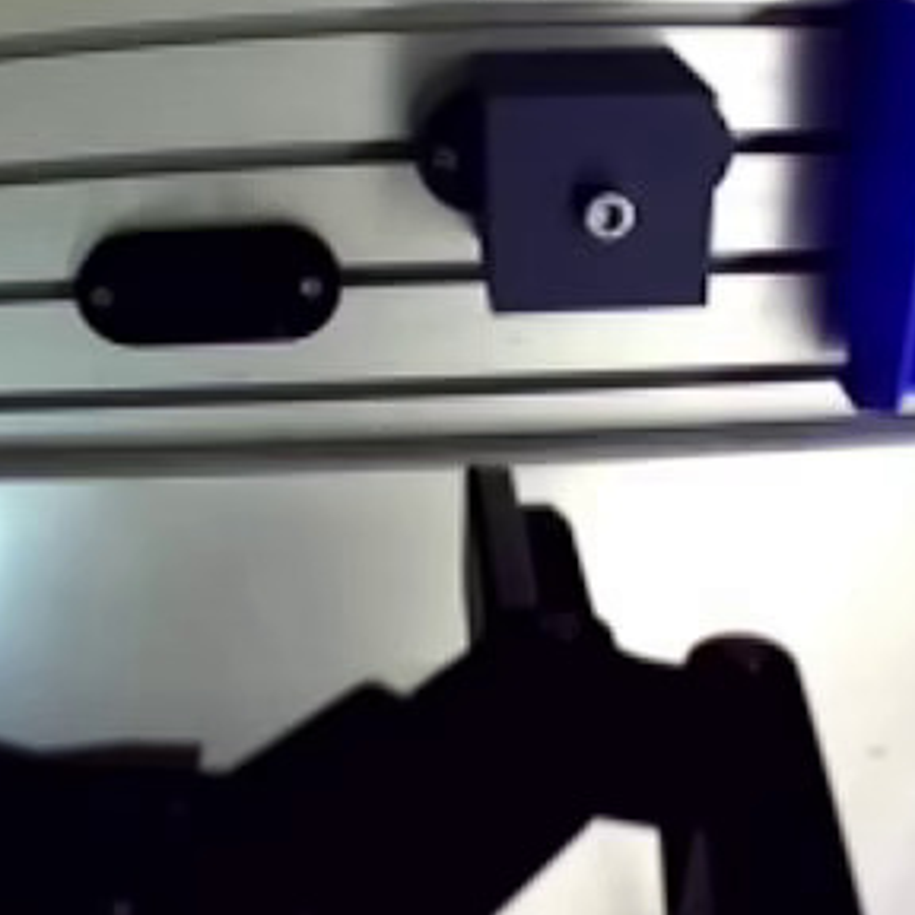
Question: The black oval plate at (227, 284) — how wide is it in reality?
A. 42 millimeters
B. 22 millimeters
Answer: A

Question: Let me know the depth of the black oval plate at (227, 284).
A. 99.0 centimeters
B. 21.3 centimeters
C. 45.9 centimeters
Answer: C

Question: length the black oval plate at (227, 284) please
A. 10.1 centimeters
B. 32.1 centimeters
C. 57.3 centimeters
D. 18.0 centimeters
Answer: A

